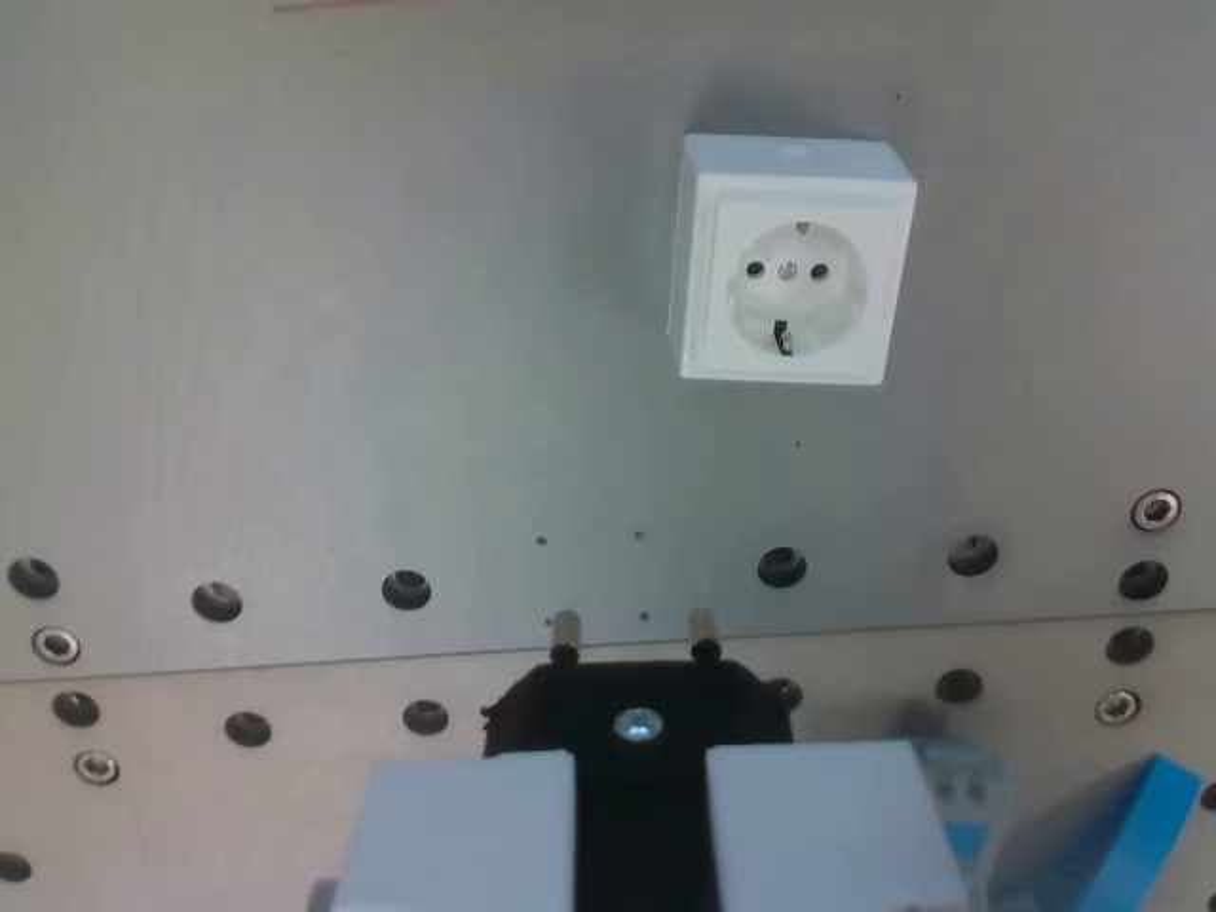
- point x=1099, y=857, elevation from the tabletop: 1.6 cm
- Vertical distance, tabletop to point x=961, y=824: 4.0 cm
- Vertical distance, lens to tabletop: 35.5 cm
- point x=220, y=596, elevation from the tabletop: 0.0 cm
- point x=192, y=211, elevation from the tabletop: 0.0 cm
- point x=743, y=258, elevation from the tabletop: 4.2 cm
